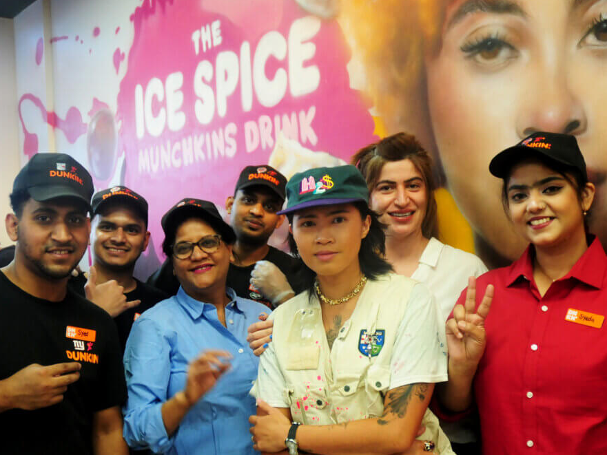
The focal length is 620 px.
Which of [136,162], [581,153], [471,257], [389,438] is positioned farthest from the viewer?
[136,162]

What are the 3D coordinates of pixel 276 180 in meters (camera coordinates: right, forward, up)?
(-0.13, 2.88, 0.22)

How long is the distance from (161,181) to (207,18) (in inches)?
45.8

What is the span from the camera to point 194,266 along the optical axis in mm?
2050

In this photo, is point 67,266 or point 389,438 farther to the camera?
point 67,266

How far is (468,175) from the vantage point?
7.87 feet

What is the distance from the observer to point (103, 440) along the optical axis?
1.90 metres

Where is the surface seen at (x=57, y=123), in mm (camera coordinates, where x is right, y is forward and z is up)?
(-2357, 5869, 997)

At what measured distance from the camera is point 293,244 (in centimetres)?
210

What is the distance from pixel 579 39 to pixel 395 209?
81 cm

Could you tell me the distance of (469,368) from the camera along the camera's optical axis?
1762 millimetres

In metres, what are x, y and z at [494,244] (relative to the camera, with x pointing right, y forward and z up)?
(0.71, 2.31, -0.06)

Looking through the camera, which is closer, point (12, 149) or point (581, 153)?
point (581, 153)

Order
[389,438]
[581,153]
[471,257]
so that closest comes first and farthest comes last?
1. [389,438]
2. [581,153]
3. [471,257]

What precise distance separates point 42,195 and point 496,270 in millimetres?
1397

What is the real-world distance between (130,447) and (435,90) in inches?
69.4

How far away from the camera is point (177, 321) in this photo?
6.58ft

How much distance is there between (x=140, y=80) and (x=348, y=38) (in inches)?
86.6

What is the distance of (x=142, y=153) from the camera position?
179 inches

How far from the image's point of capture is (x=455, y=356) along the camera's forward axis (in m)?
1.77

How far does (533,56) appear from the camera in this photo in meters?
2.17

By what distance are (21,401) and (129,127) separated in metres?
3.41
